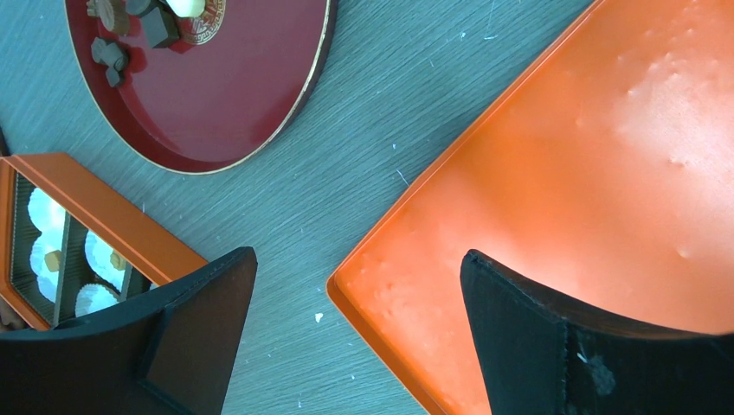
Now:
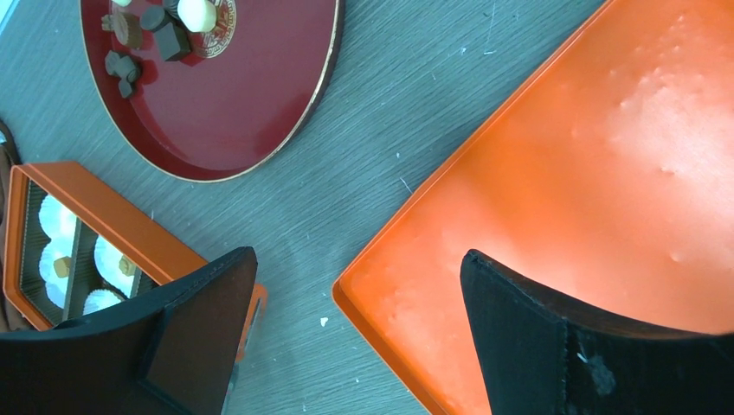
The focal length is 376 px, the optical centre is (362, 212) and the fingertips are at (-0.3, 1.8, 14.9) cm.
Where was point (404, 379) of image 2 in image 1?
[401, 377]
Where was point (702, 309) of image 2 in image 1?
[706, 308]
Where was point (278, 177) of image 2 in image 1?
[270, 169]
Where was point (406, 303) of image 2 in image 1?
[402, 298]
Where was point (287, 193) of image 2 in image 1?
[280, 185]
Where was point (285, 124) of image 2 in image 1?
[277, 113]
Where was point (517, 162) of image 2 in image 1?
[518, 154]
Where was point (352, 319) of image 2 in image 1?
[347, 315]
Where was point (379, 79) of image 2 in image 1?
[375, 66]
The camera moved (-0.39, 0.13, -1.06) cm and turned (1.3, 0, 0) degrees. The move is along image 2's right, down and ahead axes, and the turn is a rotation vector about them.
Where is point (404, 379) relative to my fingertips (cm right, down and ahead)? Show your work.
Same point in image 1: (401, 377)
Lens distortion: small
With the camera's turn undone = (401, 377) rotated by (-1.3, 0, 0) degrees = (401, 387)
Parallax in y = 387 - 379 = 8 px, too small to triangulate
Depth ≈ 31.5 cm
Right of the camera ≈ 3.6 cm
Down from the camera ≈ 14.2 cm
From the fingertips = (right, down, depth) - fingertips = (3.6, 14.2, 31.5) - (-0.3, 1.8, 14.9) = (3.9, 12.4, 16.6) cm
Between the fingers? no
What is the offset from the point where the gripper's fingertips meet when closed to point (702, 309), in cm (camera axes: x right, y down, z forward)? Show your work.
Same point in image 1: (706, 308)
Lens distortion: small
With the camera's turn undone = (706, 308) rotated by (-1.3, 0, 0) degrees = (708, 317)
Parallax in y = 317 - 309 = 8 px, too small to triangulate
Depth ≈ 22.9 cm
Right of the camera ≈ 21.0 cm
Down from the camera ≈ 6.0 cm
From the fingertips = (right, down, depth) - fingertips = (21.0, 6.0, 22.9) - (-0.3, 1.8, 14.9) = (21.3, 4.2, 8.0) cm
Between the fingers? no
